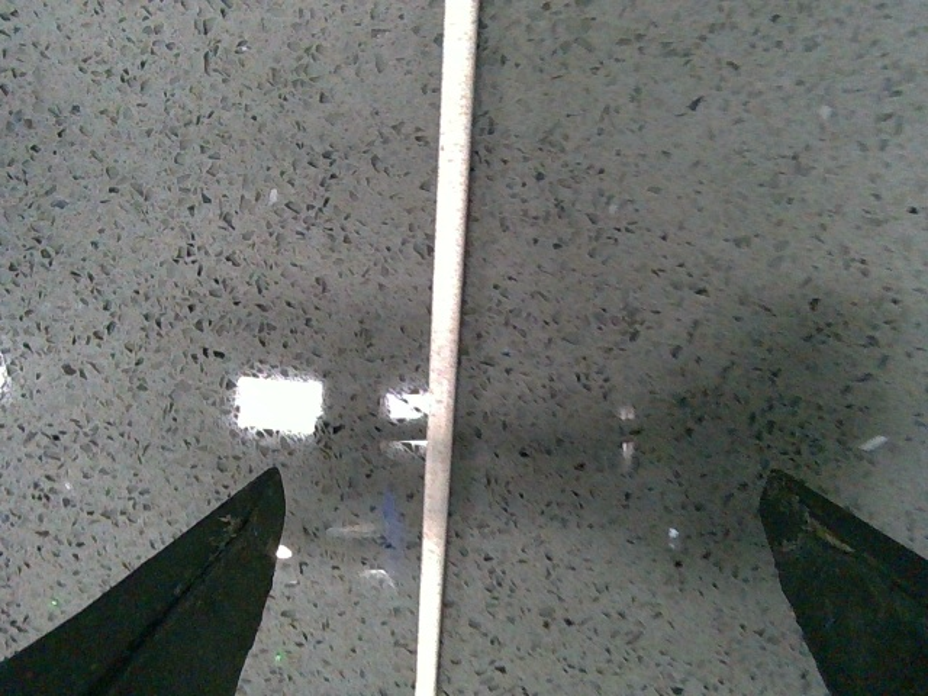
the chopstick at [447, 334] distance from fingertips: 4.3 cm
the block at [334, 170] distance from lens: not in this picture
